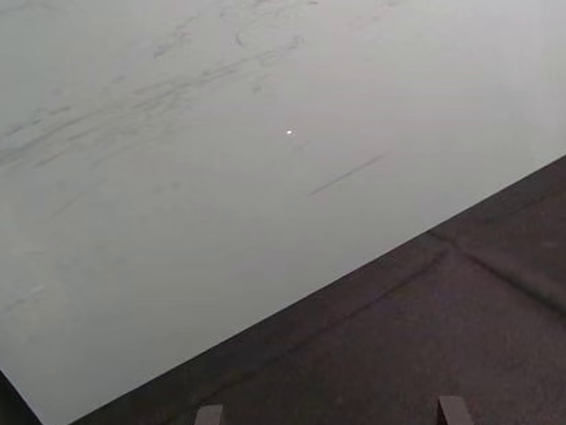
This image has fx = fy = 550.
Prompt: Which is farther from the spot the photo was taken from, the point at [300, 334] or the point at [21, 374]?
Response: the point at [21, 374]

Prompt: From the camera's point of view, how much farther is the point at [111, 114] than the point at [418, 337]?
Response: 18.1 cm

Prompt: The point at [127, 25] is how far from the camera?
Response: 61.4 cm

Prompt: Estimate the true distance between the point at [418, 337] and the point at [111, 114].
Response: 41.7 cm

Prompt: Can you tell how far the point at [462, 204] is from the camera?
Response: 73.1 cm

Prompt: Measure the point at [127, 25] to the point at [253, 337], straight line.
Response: 36.9 cm

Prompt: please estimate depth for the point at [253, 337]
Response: 56.4 cm

